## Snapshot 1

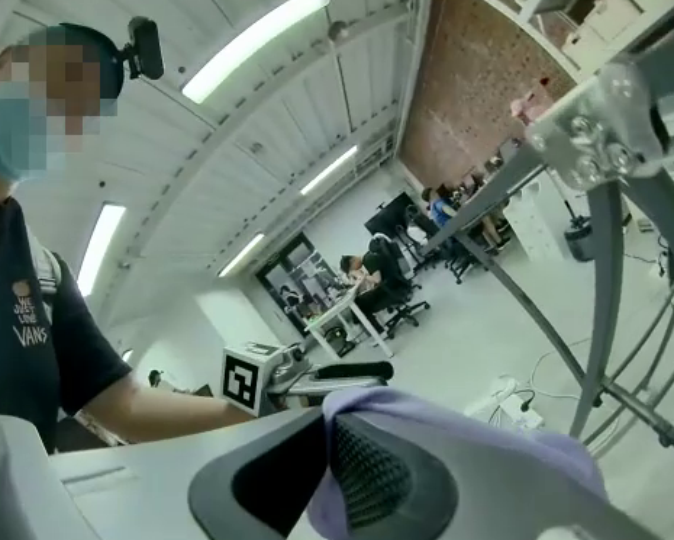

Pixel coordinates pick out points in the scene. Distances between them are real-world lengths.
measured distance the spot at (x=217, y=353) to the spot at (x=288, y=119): 384 cm
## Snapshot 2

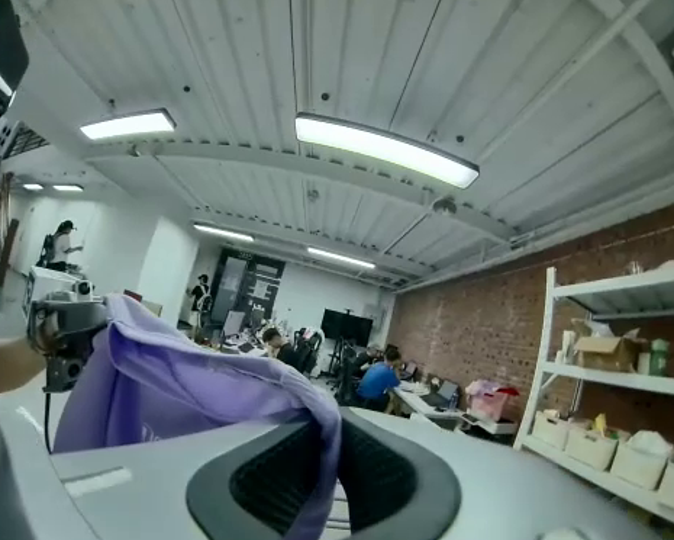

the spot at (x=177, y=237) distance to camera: 371 cm
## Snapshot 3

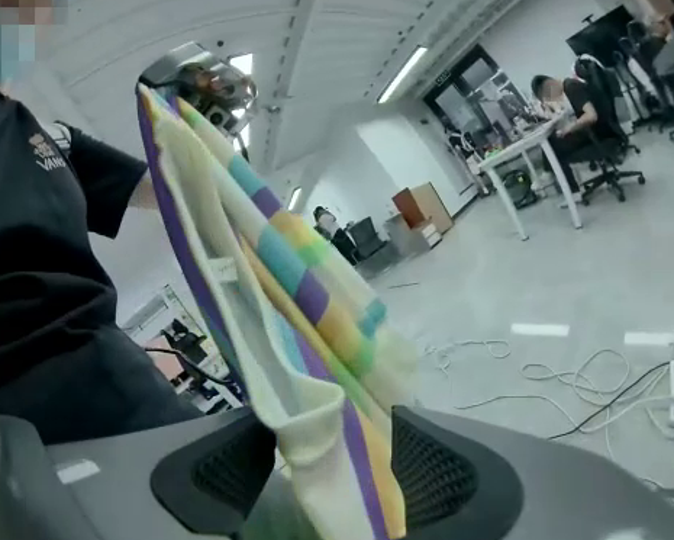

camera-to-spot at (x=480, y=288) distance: 152 cm
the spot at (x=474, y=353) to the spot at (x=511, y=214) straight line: 134 cm
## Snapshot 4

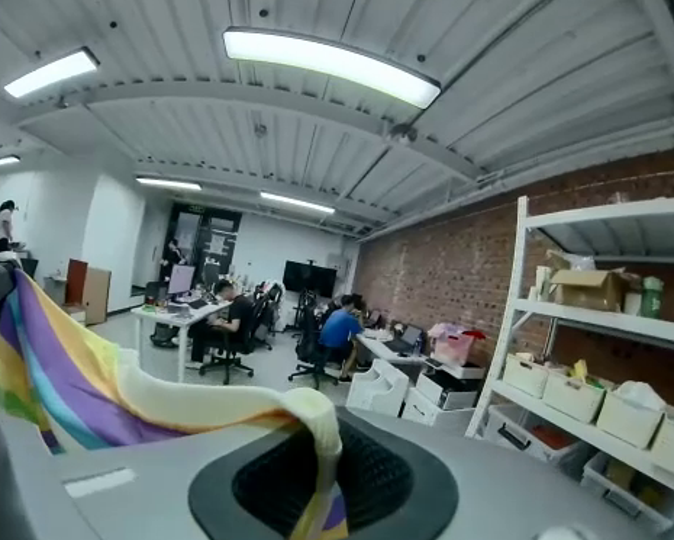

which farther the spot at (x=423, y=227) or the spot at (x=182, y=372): the spot at (x=423, y=227)
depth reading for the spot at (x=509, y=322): 91 cm
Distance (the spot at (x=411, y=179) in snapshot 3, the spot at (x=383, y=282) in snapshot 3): 199 cm
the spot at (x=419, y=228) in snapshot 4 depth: 314 cm
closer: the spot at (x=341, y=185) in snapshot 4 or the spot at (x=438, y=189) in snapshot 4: the spot at (x=438, y=189) in snapshot 4
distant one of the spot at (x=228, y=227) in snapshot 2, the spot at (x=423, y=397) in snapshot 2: the spot at (x=228, y=227) in snapshot 2
